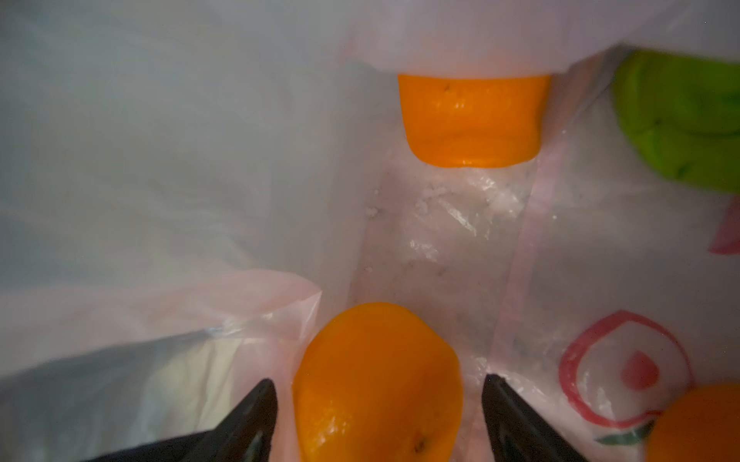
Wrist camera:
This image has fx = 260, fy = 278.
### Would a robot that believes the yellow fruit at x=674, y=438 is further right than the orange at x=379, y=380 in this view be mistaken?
No

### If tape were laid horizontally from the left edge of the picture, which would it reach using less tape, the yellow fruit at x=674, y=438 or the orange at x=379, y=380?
The orange

